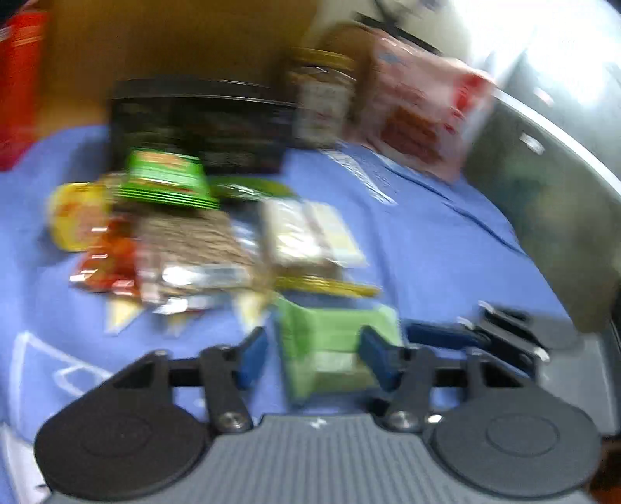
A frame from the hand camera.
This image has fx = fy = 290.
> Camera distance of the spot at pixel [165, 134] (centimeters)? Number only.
22.0
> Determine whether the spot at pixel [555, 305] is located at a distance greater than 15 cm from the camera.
yes
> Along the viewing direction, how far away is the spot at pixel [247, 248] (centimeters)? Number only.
20.3
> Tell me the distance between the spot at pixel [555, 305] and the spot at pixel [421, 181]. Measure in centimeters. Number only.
29.8
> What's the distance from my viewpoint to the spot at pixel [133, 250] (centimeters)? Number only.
15.4
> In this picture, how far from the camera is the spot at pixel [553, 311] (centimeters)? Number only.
31.3
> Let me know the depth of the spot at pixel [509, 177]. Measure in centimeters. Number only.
51.1
